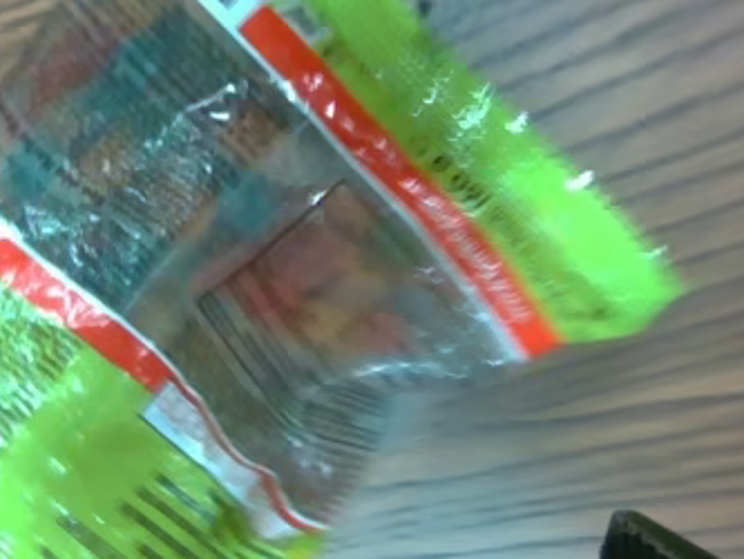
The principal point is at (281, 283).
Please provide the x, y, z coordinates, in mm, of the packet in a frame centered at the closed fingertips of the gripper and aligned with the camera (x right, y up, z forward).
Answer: [-33, 13, 75]
